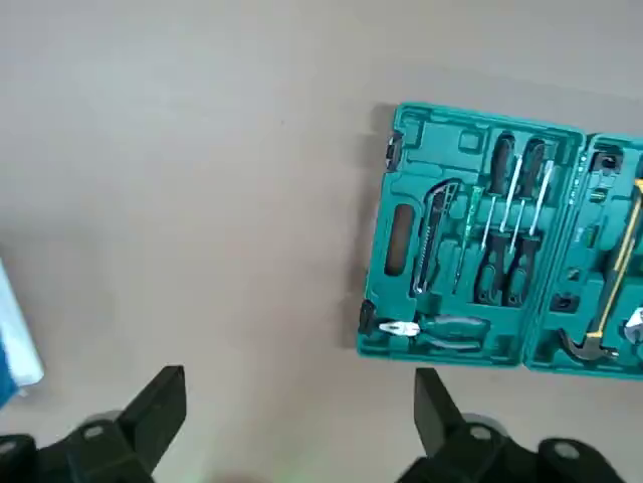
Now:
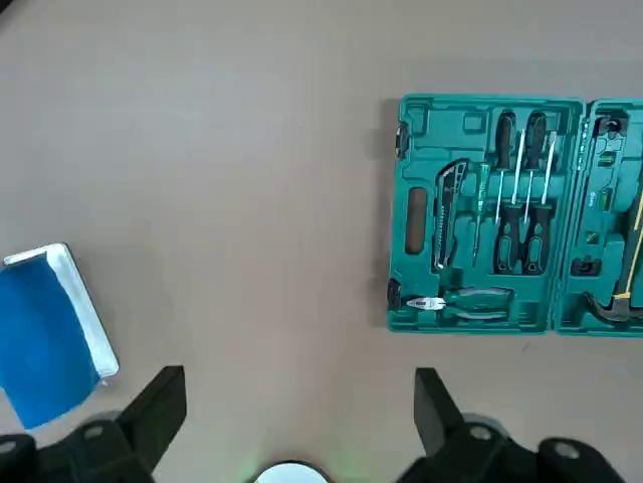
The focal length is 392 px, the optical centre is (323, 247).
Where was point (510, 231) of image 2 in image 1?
[495, 261]
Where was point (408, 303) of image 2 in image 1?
[381, 327]
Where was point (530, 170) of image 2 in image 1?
[523, 198]
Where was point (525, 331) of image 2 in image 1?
[497, 364]
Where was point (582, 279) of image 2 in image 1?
[559, 315]
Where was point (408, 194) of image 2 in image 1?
[394, 211]
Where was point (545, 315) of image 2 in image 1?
[518, 349]
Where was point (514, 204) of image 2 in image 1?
[502, 232]
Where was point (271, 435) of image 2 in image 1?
[217, 456]
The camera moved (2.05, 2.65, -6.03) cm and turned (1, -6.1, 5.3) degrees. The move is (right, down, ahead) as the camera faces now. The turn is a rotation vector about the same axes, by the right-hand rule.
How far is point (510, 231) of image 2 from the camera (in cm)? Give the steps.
Match in image 1: (495, 261)
Lens distortion: small
With the camera's turn undone = (495, 261) rotated by (-1, 6.1, -5.3) degrees = (548, 250)
Parallax in x = 548 - 510 = 38 px
Pixels from centre = 548 - 323 = 225 px
Depth = (focal length * move right - pixels from centre * move ahead) / parallax = (392 * 2.05 - 225 * (-6.03)) / 38 = (803.6 - (-1356.75)) / 38 = 2160.35 / 38 = 56.9 cm
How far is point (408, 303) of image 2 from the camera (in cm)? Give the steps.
Match in image 1: (381, 327)
Lens distortion: small
With the camera's turn undone = (381, 327) rotated by (-1, 6.1, -5.3) degrees = (432, 328)
Parallax in y = 328 - 303 = 25 px
Pixels from centre = 328 - 247 = 81 px
Depth = (focal length * move down - pixels from centre * move ahead) / parallax = (392 * 2.65 - 81 * (-6.03)) / 25 = (1038.8 - (-488.43)) / 25 = 1527.23 / 25 = 61.1 cm
